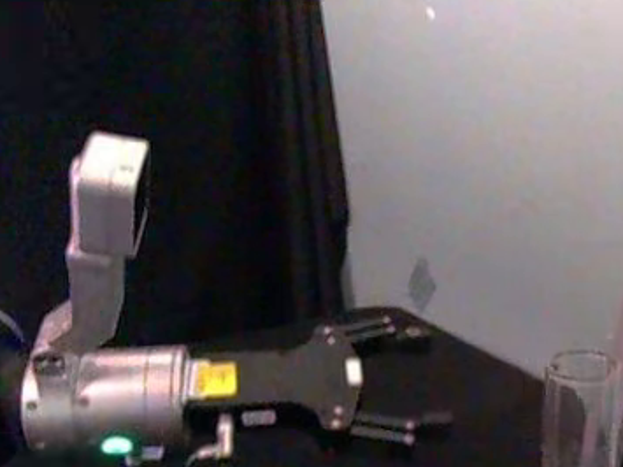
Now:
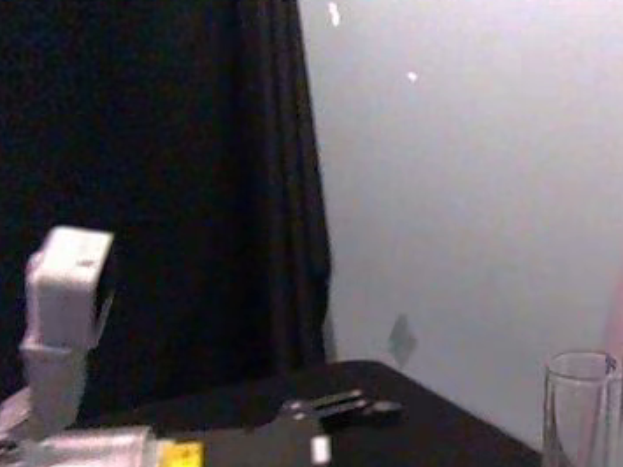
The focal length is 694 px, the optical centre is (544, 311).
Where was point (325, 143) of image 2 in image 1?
[342, 88]
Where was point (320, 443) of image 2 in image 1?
[353, 365]
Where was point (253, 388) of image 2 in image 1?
[276, 333]
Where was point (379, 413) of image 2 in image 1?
[410, 339]
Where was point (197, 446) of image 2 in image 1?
[231, 367]
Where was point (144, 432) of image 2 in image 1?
[180, 352]
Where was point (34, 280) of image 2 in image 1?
[75, 185]
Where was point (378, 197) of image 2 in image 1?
[396, 141]
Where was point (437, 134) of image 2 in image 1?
[457, 72]
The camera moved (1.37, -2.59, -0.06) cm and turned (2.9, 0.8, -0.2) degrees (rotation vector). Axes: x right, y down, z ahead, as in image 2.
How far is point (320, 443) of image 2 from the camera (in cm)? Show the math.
Match in image 1: (353, 365)
Lens distortion: small
Without the rotation = (353, 365) rotated by (-2.9, -0.8, 0.2) degrees = (341, 400)
Shift in y = 400 - 443 = -43 px
Pixels from centre = 400 - 311 = 89 px
Depth = (focal length * move down - pixels from centre * move ahead) / shift = (694 * (-2.59) - 89 * (-0.06)) / (-43) = (-1797.46 - (-5.34)) / (-43) = -1792.12 / (-43) = 41.7 cm
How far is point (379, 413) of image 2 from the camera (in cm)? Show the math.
Match in image 1: (410, 339)
Lens distortion: small
Without the rotation = (410, 339) rotated by (-2.9, -0.8, 0.2) degrees = (399, 374)
Shift in y = 374 - 413 = -39 px
Pixels from centre = 374 - 311 = 63 px
Depth = (focal length * move down - pixels from centre * move ahead) / shift = (694 * (-2.59) - 63 * (-0.06)) / (-39) = (-1797.46 - (-3.78)) / (-39) = -1793.68 / (-39) = 46.0 cm
